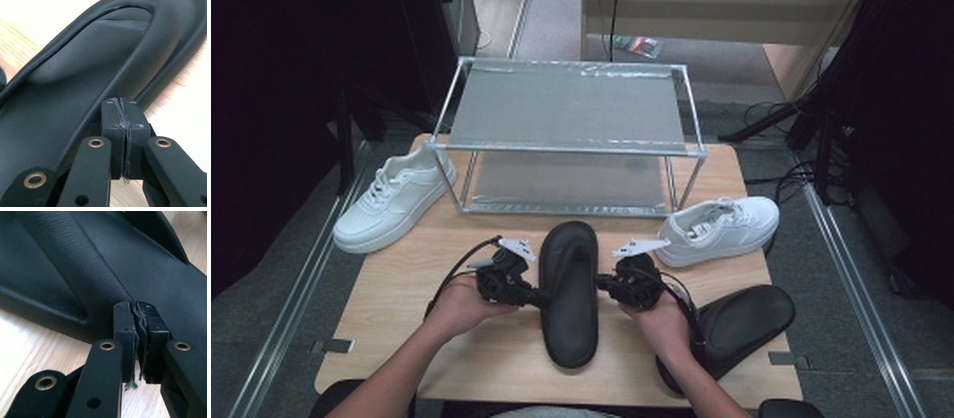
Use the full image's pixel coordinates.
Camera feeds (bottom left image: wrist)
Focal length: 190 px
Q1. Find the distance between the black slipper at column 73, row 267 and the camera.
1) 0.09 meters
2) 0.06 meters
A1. 1)

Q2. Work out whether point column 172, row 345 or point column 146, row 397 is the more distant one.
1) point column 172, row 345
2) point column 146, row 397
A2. 2)

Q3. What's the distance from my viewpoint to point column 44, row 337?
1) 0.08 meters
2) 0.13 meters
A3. 2)

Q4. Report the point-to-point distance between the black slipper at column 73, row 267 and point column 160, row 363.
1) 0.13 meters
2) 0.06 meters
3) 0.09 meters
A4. 2)

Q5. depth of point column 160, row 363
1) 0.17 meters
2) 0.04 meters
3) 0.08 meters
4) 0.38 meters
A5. 3)

